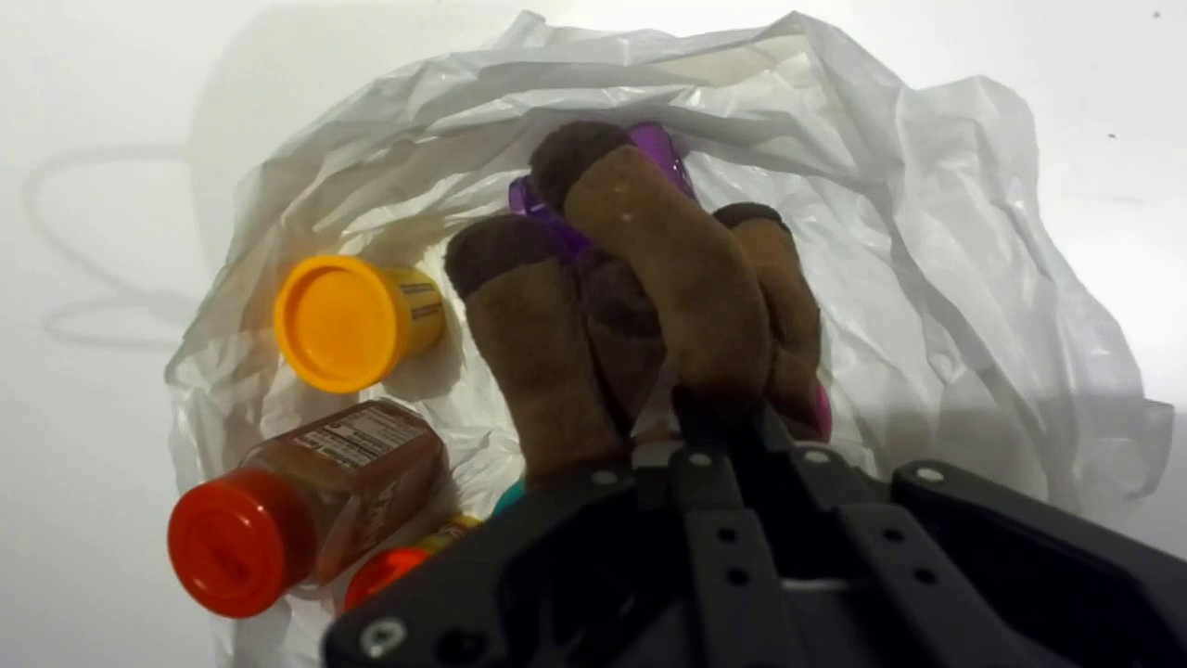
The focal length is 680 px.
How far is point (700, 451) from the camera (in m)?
0.131
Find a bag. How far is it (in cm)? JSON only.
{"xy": [937, 242], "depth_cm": 19.4}
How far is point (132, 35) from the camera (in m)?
0.317
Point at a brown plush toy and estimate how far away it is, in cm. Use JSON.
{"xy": [709, 297], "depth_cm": 13.8}
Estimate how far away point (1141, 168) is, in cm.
23.0
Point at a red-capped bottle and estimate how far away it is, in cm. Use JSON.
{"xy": [351, 455], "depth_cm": 24.6}
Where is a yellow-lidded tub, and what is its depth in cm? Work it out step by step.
Position in the image: (339, 321)
Edge pixels: (274, 324), (445, 324)
Apparent size = 445 - 274 = 171 px
True size ≈ 6.4 cm
Distance = focal length · true size / apparent size = 680 · 6.4 / 171 = 25.5 cm
